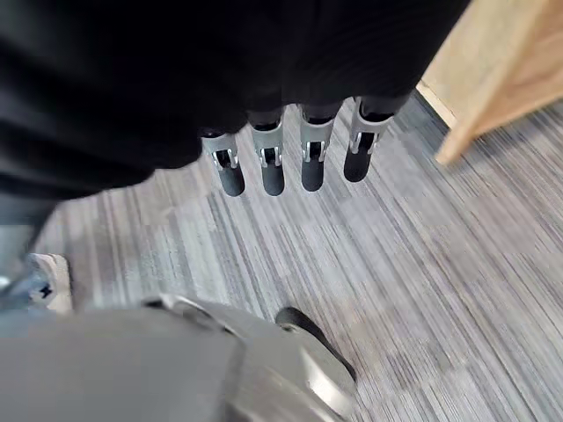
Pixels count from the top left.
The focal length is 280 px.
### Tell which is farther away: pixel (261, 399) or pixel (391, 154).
That would be pixel (391, 154).

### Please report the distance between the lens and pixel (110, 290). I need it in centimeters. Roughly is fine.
The camera is 69 cm from pixel (110, 290).

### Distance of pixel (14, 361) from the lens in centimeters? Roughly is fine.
8 cm from the camera.

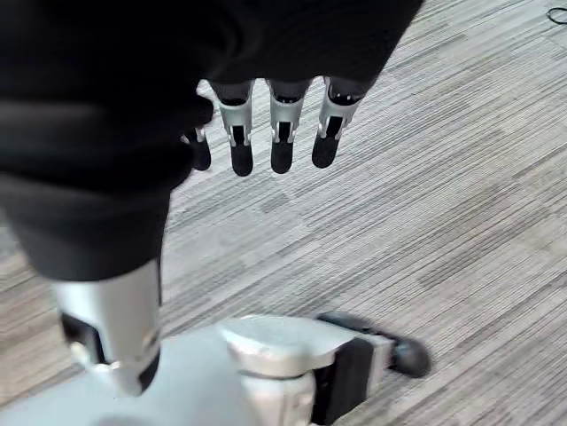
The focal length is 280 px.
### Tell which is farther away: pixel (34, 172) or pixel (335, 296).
That would be pixel (335, 296).

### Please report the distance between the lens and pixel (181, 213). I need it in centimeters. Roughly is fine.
The camera is 59 cm from pixel (181, 213).

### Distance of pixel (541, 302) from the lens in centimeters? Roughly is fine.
47 cm from the camera.

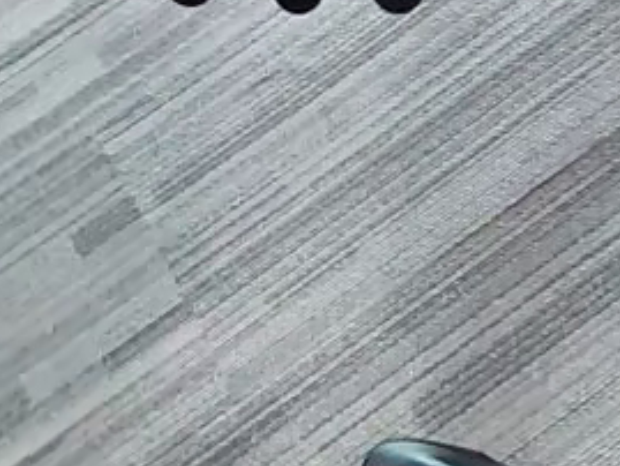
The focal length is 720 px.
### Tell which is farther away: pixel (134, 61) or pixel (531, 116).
That would be pixel (134, 61).

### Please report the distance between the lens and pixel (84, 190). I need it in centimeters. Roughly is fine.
The camera is 66 cm from pixel (84, 190).

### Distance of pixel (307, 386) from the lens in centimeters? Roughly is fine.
57 cm from the camera.

